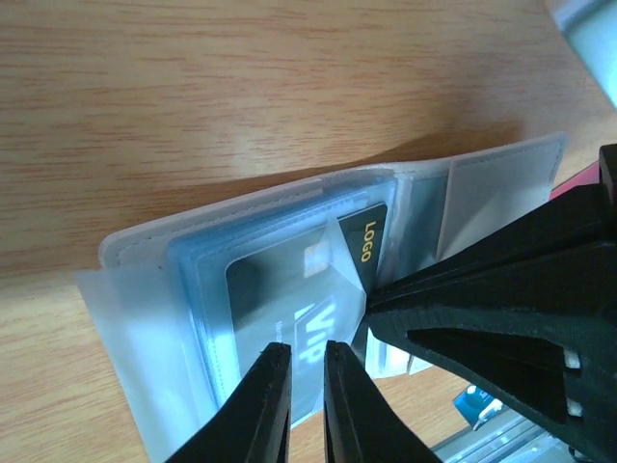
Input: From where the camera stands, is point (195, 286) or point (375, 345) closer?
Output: Of point (195, 286) and point (375, 345), the shallower in depth is point (195, 286).
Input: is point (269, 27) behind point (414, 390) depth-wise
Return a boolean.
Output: False
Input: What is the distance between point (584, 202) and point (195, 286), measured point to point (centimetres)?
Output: The distance separating point (584, 202) and point (195, 286) is roughly 10.5cm.
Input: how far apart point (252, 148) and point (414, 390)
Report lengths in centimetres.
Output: Between point (252, 148) and point (414, 390), the distance is 17.4cm.
